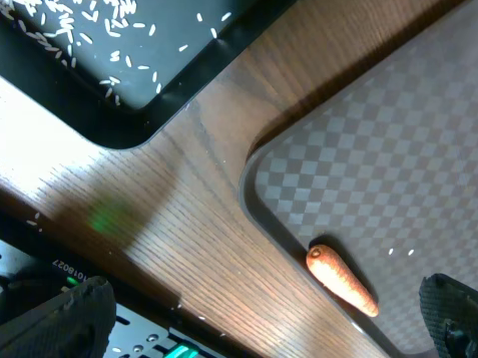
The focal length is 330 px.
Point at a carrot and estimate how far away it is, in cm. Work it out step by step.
Location: (330, 271)
Endpoints: (332, 292), (352, 273)
Size in pixels = sqrt((352 - 332)^2 + (292 - 273)^2) = 28 px
Physical size: about 2.5 cm
Depth = focal length * physical size / size in pixels = 330 * 2.5 / 28 = 29.5 cm
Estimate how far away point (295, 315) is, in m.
0.354
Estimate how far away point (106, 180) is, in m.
0.237
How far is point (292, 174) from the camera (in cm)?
26.1
